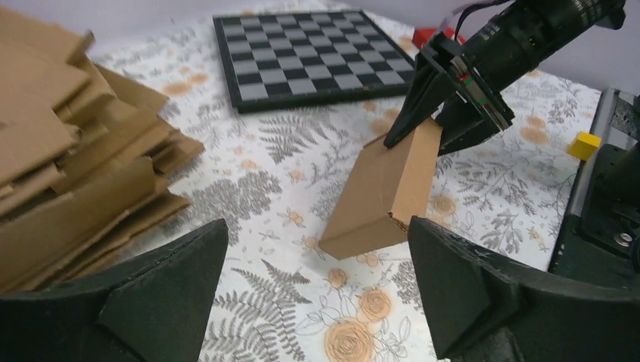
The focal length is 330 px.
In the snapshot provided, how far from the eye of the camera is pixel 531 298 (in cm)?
6.4

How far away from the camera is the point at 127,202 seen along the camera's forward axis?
0.277 metres

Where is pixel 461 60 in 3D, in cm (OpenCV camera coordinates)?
(11.3, -10.0, 25.9)

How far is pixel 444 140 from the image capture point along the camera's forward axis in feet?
0.953

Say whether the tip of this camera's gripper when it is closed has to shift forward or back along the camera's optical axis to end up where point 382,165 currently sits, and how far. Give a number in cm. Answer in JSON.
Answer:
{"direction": "forward", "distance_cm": 13.2}

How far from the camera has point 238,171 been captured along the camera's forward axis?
1.234 ft

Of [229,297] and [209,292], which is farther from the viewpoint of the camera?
[229,297]

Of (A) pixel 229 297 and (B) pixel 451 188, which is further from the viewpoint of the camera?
(B) pixel 451 188

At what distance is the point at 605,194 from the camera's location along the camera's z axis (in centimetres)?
37.5

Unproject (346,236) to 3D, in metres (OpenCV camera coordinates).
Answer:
(0.019, 0.040, 0.249)

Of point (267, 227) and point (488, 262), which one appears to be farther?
point (267, 227)

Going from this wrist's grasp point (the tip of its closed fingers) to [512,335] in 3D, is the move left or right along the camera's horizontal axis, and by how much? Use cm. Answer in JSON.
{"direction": "right", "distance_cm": 4.3}

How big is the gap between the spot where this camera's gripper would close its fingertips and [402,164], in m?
0.127

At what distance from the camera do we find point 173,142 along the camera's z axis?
334mm

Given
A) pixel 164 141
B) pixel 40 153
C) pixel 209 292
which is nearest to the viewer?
pixel 209 292

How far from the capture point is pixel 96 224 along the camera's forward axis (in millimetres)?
260

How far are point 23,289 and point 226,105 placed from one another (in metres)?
0.307

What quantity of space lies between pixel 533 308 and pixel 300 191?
0.308 meters

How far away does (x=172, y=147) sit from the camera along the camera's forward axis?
1.079ft

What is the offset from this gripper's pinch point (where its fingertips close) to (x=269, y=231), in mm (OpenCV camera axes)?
(-50, 28, 173)

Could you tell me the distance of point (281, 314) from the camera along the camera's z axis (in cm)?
26.8

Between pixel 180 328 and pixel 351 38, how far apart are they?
598mm

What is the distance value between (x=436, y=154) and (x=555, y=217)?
7.90 inches

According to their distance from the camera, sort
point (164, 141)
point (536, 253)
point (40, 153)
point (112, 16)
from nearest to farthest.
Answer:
point (40, 153) → point (536, 253) → point (164, 141) → point (112, 16)

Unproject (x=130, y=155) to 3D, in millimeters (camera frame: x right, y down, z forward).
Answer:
(-206, -31, 348)

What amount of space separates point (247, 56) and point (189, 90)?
0.112m

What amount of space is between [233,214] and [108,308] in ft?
0.883
